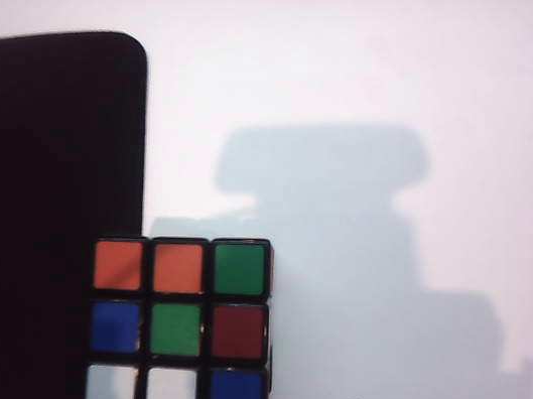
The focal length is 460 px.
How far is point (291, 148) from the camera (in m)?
0.198
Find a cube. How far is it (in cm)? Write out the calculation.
Location: (171, 387)
Edge pixels: (146, 395), (196, 397)
Apparent span = √((196 − 146)² + (397 − 395)²) = 50 px
Physical span ≈ 1.6 cm
Distance = focal length × physical span ÷ apparent span = 460 × 1.6 ÷ 50 = 14.7 cm
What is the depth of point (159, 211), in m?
0.204
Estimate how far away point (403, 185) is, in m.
0.191
